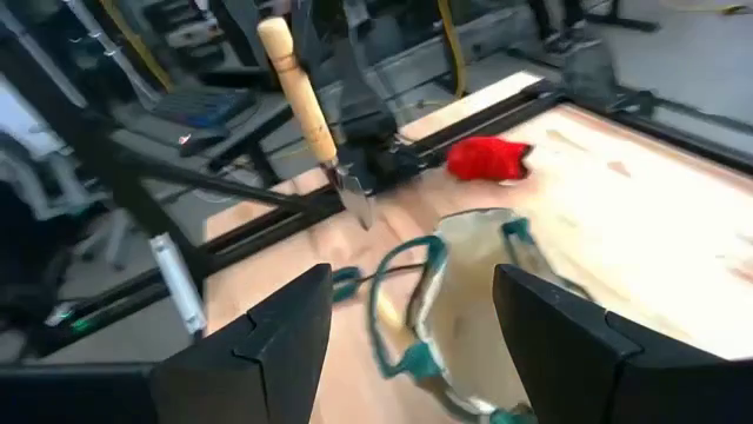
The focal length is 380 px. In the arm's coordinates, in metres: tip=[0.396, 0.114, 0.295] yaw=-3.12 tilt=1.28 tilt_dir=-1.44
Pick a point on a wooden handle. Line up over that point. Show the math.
Wooden handle: at (273, 30)
Going straight down, the gripper lands: below the image
Gap right in the image: about -0.059 m
Gap up in the image: about 0.158 m
Image right, in the arm's axes = (cos(yaw), sin(yaw)) = (cos(-3.12), sin(-3.12)) = (-1.000, -0.022)
Image up, in the arm's axes = (-sin(yaw), cos(yaw)) = (0.022, -1.000)
Move = gap right * image right + gap up * image up = -0.059 * (-1.000, -0.022) + 0.158 * (0.022, -1.000) = (0.062, -0.157) m
Goal = tip + move = (0.396, 0.114) + (0.062, -0.157) = (0.458, -0.043) m
Distance to move = sqrt(0.062^2 + (-0.157)^2) = 0.169 m
Lined up already (within 0.02 m)? 0.169 >= 0.02, so no
